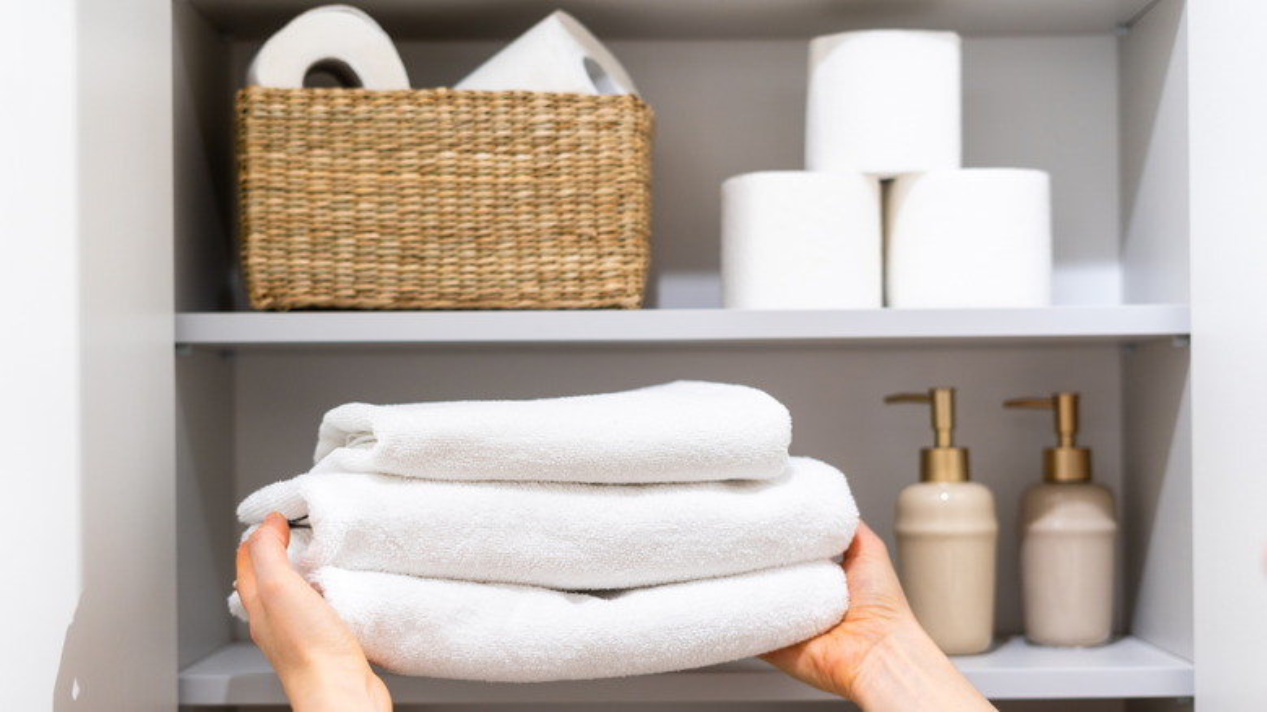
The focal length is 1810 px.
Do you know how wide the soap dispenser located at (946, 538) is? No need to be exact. 0.07 metres
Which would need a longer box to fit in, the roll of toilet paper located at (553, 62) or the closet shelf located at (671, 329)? The closet shelf
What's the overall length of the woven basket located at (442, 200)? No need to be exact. 0.27 metres
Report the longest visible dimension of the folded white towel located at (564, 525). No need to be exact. 0.36 metres
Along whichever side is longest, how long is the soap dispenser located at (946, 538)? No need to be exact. 0.18 metres
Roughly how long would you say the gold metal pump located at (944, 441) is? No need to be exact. 0.07 metres
